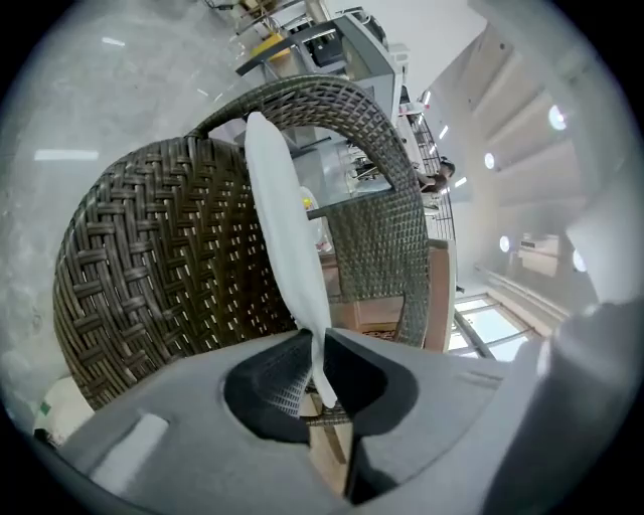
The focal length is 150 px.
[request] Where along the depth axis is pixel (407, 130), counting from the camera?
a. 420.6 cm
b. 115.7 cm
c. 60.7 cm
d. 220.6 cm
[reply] a
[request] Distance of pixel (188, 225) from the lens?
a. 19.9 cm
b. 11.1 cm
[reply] b
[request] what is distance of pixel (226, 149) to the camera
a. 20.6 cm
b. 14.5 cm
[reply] b
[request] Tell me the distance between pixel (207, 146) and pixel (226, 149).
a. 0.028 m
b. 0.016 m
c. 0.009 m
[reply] a
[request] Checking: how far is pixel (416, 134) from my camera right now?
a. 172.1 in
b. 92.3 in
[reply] a
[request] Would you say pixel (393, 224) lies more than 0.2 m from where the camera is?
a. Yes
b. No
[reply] a
